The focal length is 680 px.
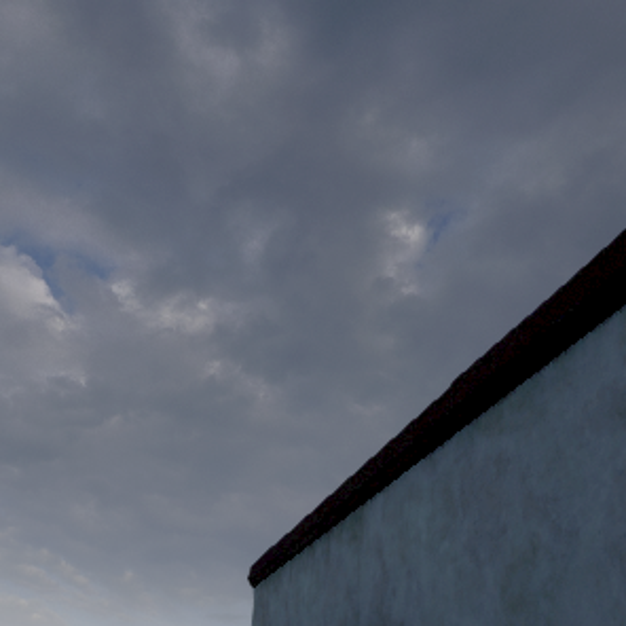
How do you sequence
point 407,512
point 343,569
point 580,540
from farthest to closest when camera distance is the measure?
point 343,569 > point 407,512 > point 580,540

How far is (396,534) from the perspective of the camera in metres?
4.84

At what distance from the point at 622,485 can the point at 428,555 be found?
1.67m

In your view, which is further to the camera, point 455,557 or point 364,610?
point 364,610

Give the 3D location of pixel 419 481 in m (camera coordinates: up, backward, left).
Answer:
(-1.18, -4.71, -0.69)

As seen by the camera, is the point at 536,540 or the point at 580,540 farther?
the point at 536,540

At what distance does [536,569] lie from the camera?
10.8 feet

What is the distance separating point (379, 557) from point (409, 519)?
1.70ft

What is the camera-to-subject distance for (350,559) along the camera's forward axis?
5.56 meters

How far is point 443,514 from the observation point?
428 cm

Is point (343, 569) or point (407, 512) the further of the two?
point (343, 569)

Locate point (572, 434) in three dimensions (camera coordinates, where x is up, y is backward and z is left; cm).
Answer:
(-60, -335, -114)

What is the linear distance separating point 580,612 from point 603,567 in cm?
22

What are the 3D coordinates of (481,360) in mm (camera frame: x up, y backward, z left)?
(-322, -4163, -917)

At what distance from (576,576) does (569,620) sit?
0.19 m

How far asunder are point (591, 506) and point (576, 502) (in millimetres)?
100

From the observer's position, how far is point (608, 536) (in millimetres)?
2938

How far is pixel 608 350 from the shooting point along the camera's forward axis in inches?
130

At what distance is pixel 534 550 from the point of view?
11.0 feet

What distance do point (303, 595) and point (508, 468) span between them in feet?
11.7

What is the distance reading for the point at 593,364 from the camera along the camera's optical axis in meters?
3.36

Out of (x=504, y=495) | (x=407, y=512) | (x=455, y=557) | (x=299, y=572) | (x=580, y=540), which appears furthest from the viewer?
(x=299, y=572)

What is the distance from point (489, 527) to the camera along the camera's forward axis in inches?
148
